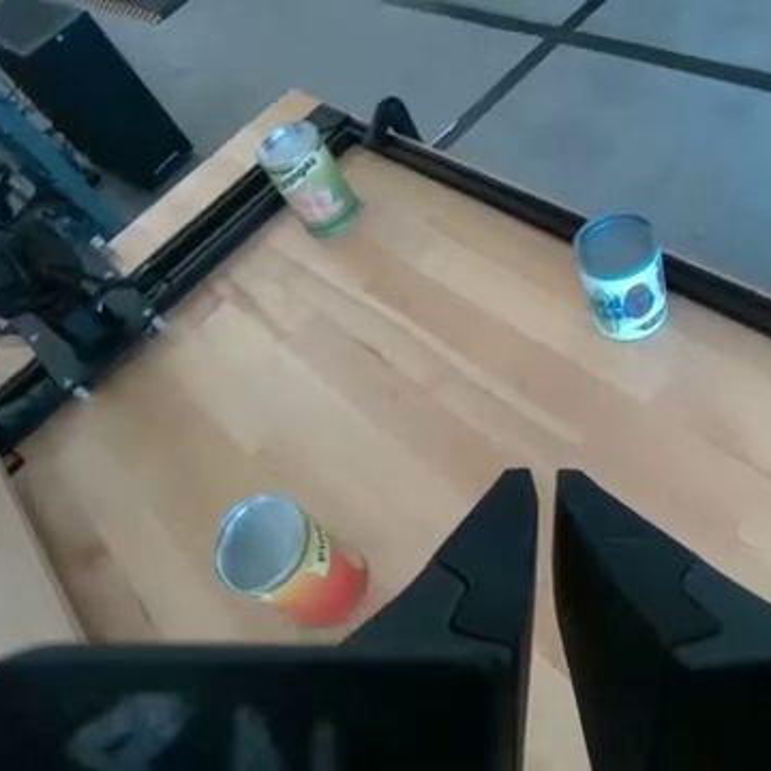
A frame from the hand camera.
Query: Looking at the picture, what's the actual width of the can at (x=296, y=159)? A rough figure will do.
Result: Just about 7 cm.
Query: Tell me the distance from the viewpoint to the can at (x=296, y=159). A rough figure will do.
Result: I'd estimate 69 cm.
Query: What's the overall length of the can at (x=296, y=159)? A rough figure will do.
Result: Somewhere around 12 cm.
